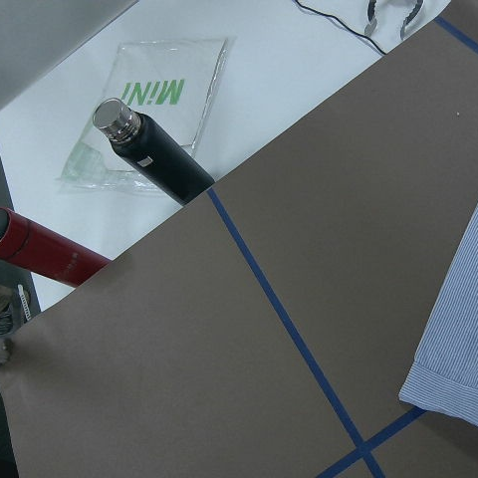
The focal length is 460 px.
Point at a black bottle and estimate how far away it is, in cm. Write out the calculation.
Position in the image: (138, 139)
Edge pixels: (134, 167), (166, 133)
Size in the image = sqrt((166 - 134)**2 + (167 - 133)**2) = 47 px
Actual size ~ 6.6 cm
Distance = focal length * actual size / size in the image = 460 * 6.6 / 47 = 64.6 cm
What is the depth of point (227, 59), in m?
0.904
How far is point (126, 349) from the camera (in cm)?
60.5
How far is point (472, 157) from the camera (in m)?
0.549
